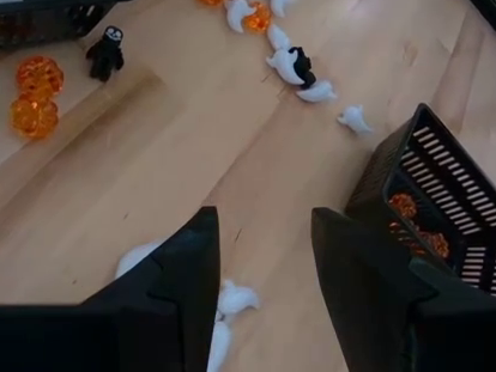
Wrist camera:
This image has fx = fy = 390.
Operator: A point one quarter of the way from the black spider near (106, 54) toward the white ghost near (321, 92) lies on which side of the black spider, left or right?
Robot: right
Operator: If a robot used the white ghost's position as its estimate of where the black spider is, which way would that estimate be off in the image, left or right?
Robot: right
